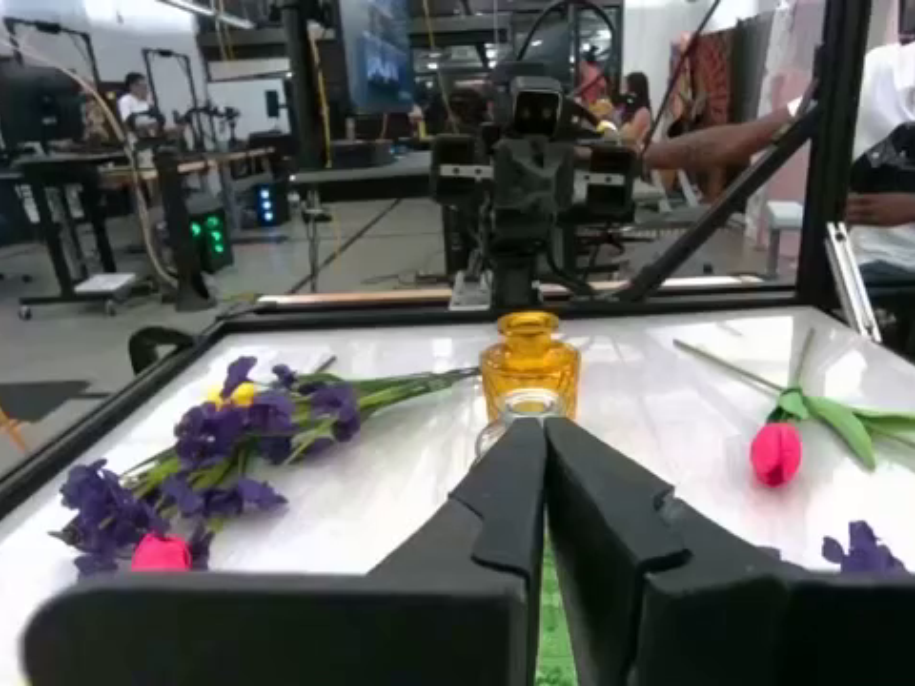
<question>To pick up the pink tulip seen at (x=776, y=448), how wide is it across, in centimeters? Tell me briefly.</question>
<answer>The pink tulip seen at (x=776, y=448) is roughly 3.3cm across.</answer>
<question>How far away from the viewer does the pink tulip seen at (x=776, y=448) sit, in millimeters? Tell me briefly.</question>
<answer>Relative to the camera, the pink tulip seen at (x=776, y=448) sits at a depth of 402mm.</answer>
